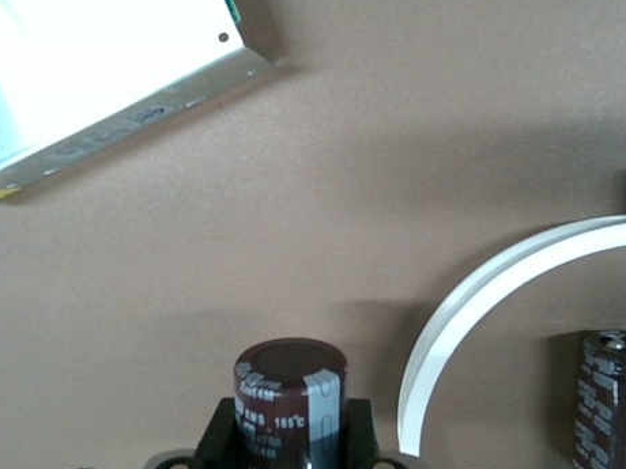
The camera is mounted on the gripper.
Need depth of the dark brown capacitor at (290, 441) from the camera. Roughly is fine. Don't use digits.
One hundred twenty-five millimetres.

Need depth of the spot at pixel (438, 142) from the camera. Roughly is fine. Don't use digits.
One hundred eighty-eight millimetres.

Need depth of the white bracket at (511, 272) from the camera. Roughly is fine. Don't use digits.
One hundred sixty-seven millimetres.

Need depth of the spot at pixel (79, 121) from the camera. Roughly is fine. Don't use digits.
One hundred sixty-seven millimetres.

Need depth of the spot at pixel (238, 48) from the camera. Roughly is fine. Don't use digits.
One hundred fifty-four millimetres.

Need depth of the spot at pixel (393, 140) from the camera. Roughly is fine. Don't use digits.
One hundred ninety millimetres.

